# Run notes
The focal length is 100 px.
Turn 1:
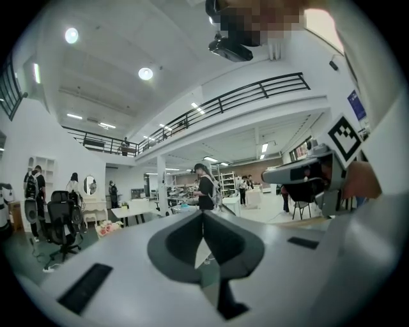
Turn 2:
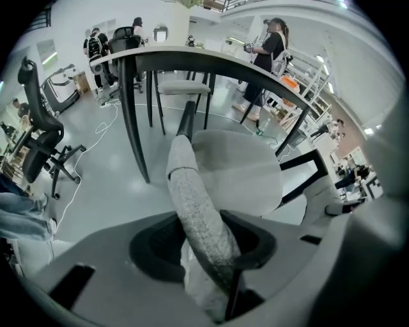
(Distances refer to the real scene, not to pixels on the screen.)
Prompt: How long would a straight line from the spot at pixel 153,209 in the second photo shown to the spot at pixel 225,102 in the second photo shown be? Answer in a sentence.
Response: The vector from the spot at pixel 153,209 in the second photo shown to the spot at pixel 225,102 in the second photo shown has a length of 193 centimeters.

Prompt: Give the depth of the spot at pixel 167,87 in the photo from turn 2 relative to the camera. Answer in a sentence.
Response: From where the picture was taken, the spot at pixel 167,87 in the photo from turn 2 is about 62 centimeters away.

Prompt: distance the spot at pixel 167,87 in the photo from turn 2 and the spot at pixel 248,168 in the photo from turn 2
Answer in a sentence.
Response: Taking depth into account, the spot at pixel 167,87 in the photo from turn 2 and the spot at pixel 248,168 in the photo from turn 2 are 82 centimeters apart.

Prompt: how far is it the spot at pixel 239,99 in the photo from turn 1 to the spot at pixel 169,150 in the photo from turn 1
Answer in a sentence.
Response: The distance from the spot at pixel 239,99 in the photo from turn 1 to the spot at pixel 169,150 in the photo from turn 1 is 273 centimeters.

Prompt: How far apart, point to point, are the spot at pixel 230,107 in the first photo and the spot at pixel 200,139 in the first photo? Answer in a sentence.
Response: The distance of the spot at pixel 230,107 in the first photo from the spot at pixel 200,139 in the first photo is about 127 centimeters.

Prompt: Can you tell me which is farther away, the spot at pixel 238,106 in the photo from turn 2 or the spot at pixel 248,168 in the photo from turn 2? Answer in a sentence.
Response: Between the spot at pixel 238,106 in the photo from turn 2 and the spot at pixel 248,168 in the photo from turn 2, the more distant from the lens is the spot at pixel 238,106 in the photo from turn 2.

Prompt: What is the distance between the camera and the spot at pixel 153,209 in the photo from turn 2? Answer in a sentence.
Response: In camera coordinates, the spot at pixel 153,209 in the photo from turn 2 has a depth of 60 centimeters.

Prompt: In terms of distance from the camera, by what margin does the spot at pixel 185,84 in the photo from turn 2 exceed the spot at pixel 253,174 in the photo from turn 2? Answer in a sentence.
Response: The extra depth of the spot at pixel 185,84 in the photo from turn 2 over the spot at pixel 253,174 in the photo from turn 2 is 35 centimeters.

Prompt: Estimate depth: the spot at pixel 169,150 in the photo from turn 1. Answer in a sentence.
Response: The spot at pixel 169,150 in the photo from turn 1 appears at a camera distance of 323 centimeters.

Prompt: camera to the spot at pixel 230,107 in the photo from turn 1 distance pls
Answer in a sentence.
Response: From the lens, the spot at pixel 230,107 in the photo from turn 1 is about 249 centimeters away.

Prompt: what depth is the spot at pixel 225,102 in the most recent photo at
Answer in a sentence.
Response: The depth of the spot at pixel 225,102 in the most recent photo is 160 centimeters.

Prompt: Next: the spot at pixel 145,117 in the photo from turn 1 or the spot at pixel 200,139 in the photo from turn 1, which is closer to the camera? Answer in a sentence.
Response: In the comparison between the spot at pixel 145,117 in the photo from turn 1 and the spot at pixel 200,139 in the photo from turn 1, the closer to the camera is the spot at pixel 200,139 in the photo from turn 1.

